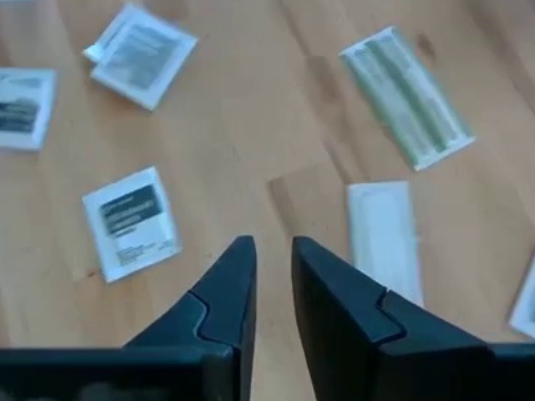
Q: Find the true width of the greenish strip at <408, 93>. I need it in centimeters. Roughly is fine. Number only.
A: 4
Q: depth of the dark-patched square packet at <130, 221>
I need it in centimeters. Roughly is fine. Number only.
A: 26
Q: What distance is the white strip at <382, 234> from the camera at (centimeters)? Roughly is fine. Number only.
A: 25
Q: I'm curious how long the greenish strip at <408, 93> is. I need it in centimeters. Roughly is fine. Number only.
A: 9
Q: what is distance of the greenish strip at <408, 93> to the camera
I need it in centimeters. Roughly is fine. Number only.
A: 26
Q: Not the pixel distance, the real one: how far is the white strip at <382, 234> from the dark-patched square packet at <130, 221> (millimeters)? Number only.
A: 150
